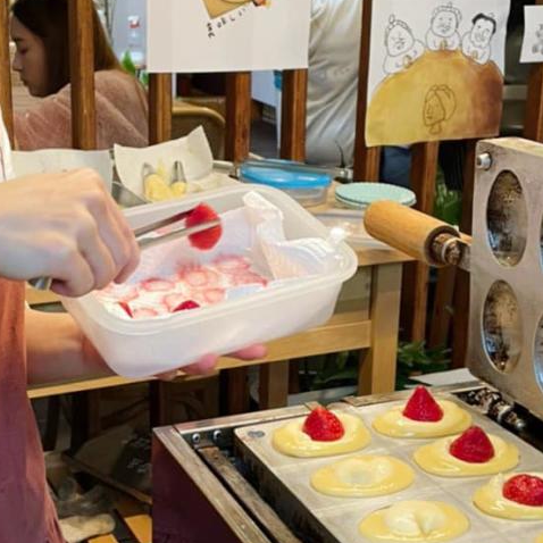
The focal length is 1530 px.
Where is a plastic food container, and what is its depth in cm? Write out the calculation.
Position in the image: (219, 318)
Edge pixels: (94, 344), (353, 251)
Span in the image = sqrt((353 - 94)^2 + (344 - 251)^2) = 275 px
True span ≈ 19.4 cm
Distance = focal length * true span / span in the image = 1530 * 19.4 / 275 = 107.9 cm
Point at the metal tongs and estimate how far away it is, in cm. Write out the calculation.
Position in the image: (157, 235)
Edge pixels: (30, 285), (216, 212)
Span in the image = sqrt((216 - 30)^2 + (285 - 212)^2) = 200 px
True span ≈ 15.6 cm
Distance = focal length * true span / span in the image = 1530 * 15.6 / 200 = 119.3 cm
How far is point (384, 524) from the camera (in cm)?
108.4
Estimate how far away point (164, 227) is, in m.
1.200
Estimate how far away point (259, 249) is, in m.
1.206
